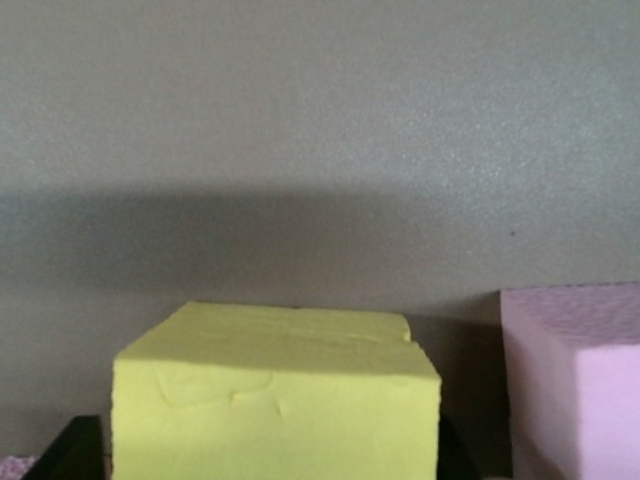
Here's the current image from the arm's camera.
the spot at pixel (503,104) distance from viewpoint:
15.5 cm.
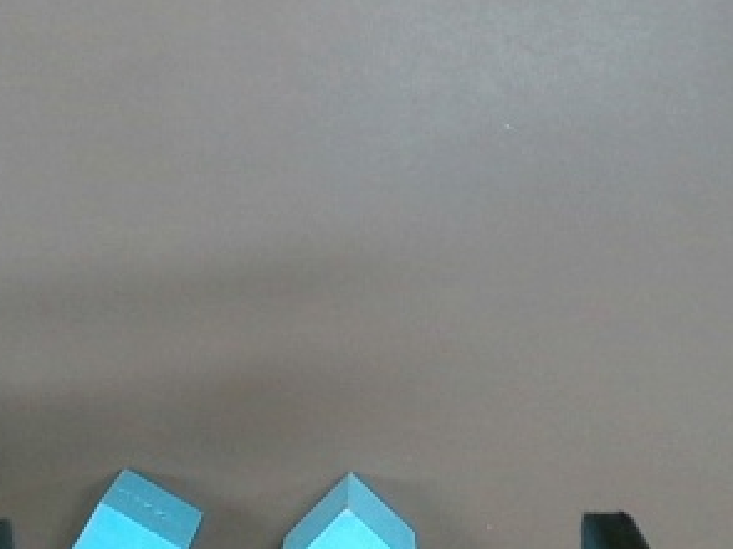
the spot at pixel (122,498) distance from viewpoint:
59.8 cm.
